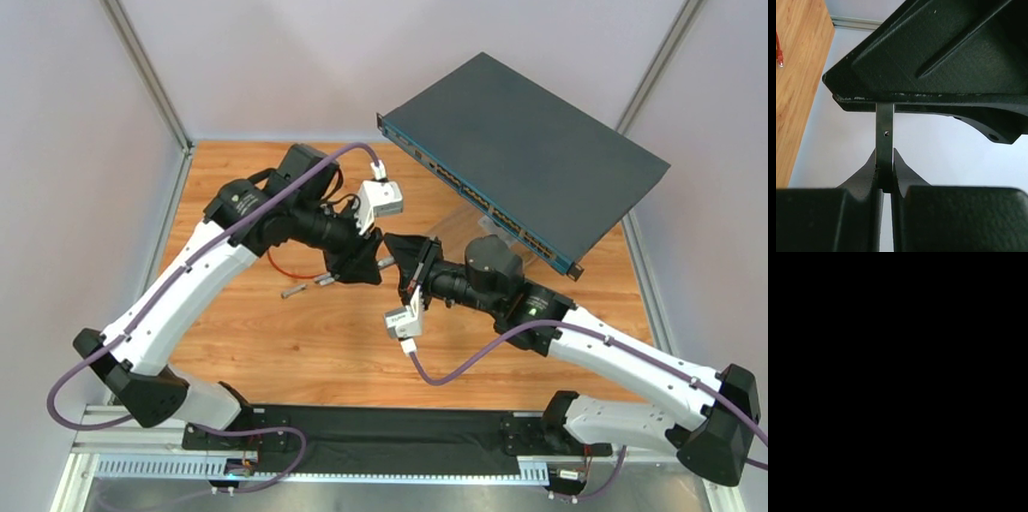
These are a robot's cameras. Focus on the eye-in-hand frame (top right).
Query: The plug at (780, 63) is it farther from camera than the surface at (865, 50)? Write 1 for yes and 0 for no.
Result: 1
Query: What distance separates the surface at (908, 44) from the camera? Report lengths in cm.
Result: 7.7 centimetres
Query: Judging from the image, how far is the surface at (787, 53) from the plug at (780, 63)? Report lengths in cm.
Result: 5.4 centimetres
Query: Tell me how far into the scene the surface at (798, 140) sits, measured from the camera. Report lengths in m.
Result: 0.633 metres
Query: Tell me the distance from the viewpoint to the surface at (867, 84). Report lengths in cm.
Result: 7.6 centimetres
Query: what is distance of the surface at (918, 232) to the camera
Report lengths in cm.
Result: 3.0 centimetres
